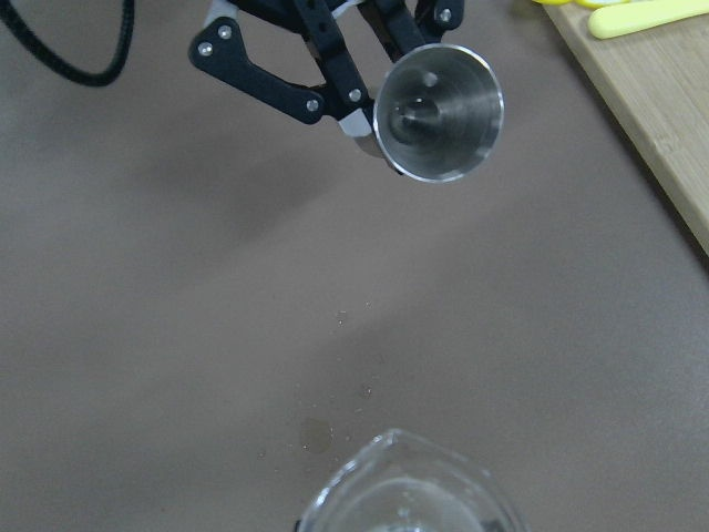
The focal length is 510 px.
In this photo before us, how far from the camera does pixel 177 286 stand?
37.4cm

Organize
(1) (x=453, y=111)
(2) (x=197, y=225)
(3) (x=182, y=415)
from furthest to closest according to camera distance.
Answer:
(2) (x=197, y=225), (3) (x=182, y=415), (1) (x=453, y=111)

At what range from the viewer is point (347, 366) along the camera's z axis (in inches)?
13.81

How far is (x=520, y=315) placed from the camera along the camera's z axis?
347mm

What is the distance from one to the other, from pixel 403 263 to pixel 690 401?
204 millimetres

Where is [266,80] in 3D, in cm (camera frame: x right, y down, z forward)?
(-3.9, -8.0, 22.2)

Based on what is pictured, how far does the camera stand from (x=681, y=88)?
35.5 centimetres

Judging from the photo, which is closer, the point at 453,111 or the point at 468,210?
the point at 453,111

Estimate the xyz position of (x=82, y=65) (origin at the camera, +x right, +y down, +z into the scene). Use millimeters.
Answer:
(-226, -164, 423)

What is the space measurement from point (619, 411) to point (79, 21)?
51.4cm

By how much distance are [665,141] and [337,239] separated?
0.23 meters

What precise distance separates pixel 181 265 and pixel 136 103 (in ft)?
0.47

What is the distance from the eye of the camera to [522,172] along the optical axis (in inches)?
14.51

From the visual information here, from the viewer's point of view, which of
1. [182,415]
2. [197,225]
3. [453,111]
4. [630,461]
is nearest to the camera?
[453,111]

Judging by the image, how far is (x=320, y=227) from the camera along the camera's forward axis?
14.71 inches

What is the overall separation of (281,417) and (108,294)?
6.24 inches

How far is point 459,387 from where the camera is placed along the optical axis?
13.43 inches

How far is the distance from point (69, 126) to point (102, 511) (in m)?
0.29

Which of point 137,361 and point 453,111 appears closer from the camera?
point 453,111

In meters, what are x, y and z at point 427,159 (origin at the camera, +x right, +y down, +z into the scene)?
(0.032, -0.048, 0.232)

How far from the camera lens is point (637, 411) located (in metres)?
0.33

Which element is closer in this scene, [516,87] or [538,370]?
[538,370]

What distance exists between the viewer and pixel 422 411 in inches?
13.39
